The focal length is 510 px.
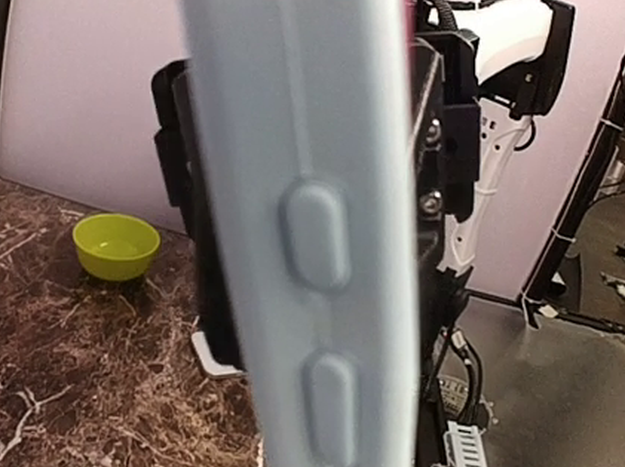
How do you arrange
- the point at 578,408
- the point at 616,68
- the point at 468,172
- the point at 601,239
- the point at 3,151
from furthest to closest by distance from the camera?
the point at 601,239
the point at 3,151
the point at 616,68
the point at 578,408
the point at 468,172

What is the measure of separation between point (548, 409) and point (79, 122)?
2.767 ft

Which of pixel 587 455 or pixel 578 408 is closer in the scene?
pixel 587 455

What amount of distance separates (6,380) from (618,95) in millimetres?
881

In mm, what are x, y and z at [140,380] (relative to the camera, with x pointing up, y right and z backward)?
(-149, -175, -483)

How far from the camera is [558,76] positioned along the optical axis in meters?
0.439

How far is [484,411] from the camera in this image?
1.886ft

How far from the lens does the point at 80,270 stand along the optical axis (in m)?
0.612

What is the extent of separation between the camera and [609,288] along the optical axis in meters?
3.145

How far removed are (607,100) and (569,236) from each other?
0.235 meters

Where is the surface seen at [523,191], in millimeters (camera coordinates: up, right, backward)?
(66, 339, -771)

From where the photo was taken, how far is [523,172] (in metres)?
0.758

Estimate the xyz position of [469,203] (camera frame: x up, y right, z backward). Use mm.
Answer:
(10, 53, -168)

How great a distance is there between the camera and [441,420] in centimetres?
54.5

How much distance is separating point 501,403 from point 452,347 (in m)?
0.106

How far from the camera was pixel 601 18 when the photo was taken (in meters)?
0.639

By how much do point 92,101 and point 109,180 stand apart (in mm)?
137

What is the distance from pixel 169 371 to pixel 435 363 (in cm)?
33.1

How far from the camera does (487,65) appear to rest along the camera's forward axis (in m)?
0.335

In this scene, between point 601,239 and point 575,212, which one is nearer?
point 575,212

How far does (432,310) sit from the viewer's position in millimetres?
567

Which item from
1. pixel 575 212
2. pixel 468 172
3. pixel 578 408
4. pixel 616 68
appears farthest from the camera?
pixel 575 212

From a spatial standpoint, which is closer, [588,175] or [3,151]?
[588,175]
